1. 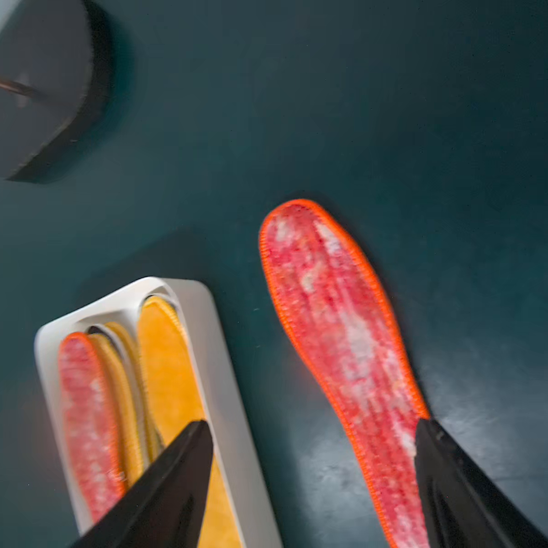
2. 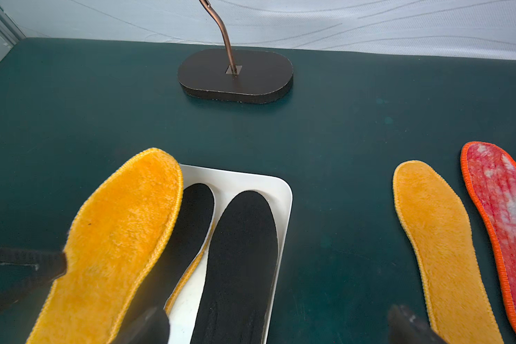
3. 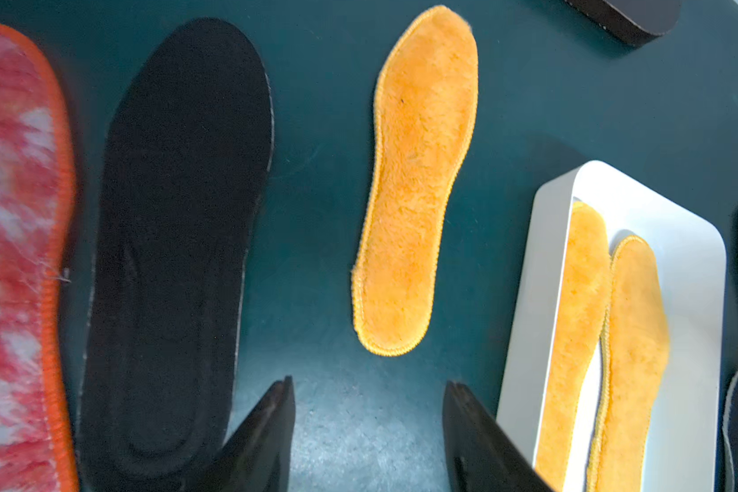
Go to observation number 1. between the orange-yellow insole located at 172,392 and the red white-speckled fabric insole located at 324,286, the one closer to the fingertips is the red white-speckled fabric insole.
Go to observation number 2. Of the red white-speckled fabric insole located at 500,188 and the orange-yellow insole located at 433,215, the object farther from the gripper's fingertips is the red white-speckled fabric insole.
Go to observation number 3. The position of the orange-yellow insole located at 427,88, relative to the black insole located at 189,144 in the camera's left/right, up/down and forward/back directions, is 13.8 cm right, 5.0 cm up and 4.7 cm forward.
